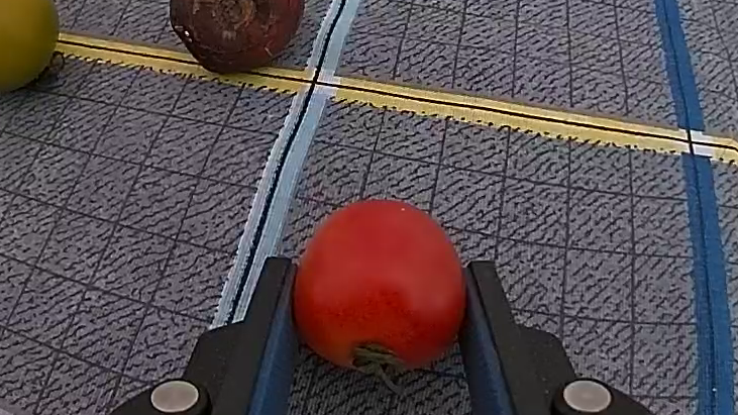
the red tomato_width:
29 mm
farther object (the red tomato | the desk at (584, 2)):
the desk
